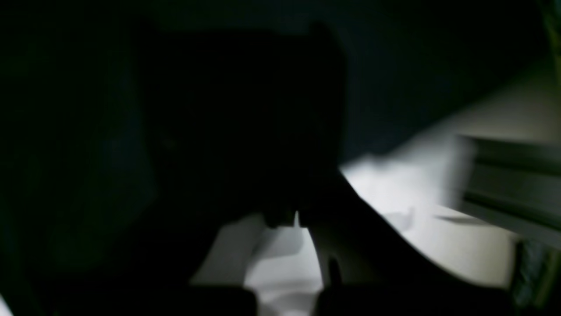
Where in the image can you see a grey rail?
[508, 184]

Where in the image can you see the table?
(394,193)

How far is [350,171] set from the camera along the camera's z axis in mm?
134
